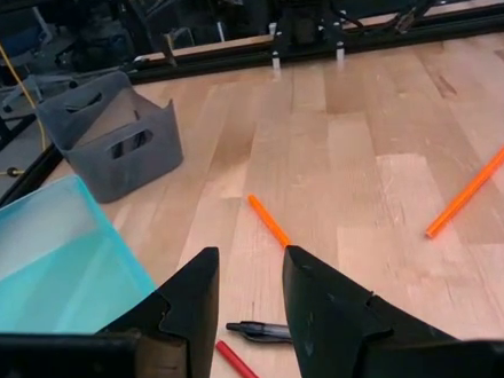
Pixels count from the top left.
Query: After exchanging the two side halves of this picture, would the right half contain the part of the teal bin located at (36,272)?
Result: Yes.
Query: Drag the grey bin located at (115,135) horizontally toward the nearest side edge of the frame. Which of its sides is at the front, left or right?
Result: Left.
